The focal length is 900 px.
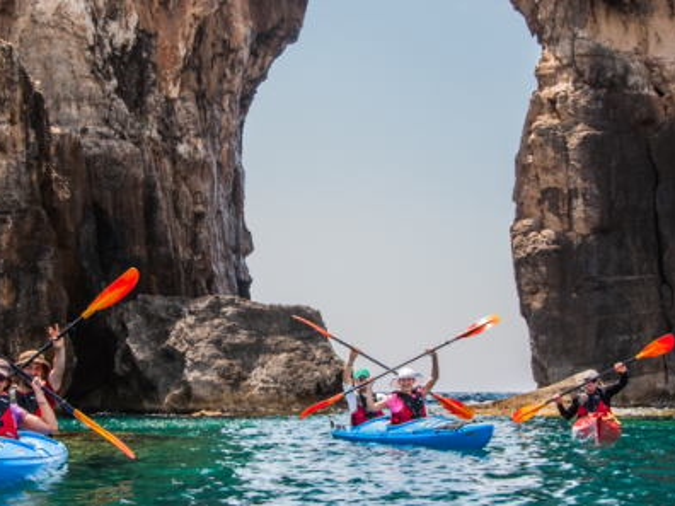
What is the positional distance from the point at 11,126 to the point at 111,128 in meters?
6.49

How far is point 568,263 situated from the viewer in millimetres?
30420

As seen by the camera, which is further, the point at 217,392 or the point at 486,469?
the point at 217,392

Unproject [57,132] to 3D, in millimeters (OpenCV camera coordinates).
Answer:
(-8509, -3672, 27127)

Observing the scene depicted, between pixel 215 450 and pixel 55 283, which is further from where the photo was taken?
pixel 55 283

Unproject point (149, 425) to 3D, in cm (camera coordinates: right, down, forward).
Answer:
(-417, 381, 1985)

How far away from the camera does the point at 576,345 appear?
3010cm

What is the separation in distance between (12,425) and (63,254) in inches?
718

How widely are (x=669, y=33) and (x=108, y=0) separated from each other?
65.0 ft

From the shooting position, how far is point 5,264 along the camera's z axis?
2322 cm

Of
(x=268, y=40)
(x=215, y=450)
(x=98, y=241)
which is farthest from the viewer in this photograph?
(x=268, y=40)

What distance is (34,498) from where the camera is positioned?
8241 millimetres

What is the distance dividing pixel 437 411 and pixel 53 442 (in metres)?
23.8

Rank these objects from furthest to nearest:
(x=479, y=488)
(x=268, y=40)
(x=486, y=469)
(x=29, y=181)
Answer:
1. (x=268, y=40)
2. (x=29, y=181)
3. (x=486, y=469)
4. (x=479, y=488)

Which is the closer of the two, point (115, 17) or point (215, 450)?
point (215, 450)

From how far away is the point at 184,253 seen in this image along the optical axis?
33.6 metres

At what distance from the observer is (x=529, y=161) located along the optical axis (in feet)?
103

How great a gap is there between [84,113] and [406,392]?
19528 mm

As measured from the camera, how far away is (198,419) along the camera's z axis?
22120 millimetres

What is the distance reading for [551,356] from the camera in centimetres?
3044

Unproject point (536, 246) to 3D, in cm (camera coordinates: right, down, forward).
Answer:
(670, -23, 3063)

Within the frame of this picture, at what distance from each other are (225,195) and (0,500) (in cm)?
3381

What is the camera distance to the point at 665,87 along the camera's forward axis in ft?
102
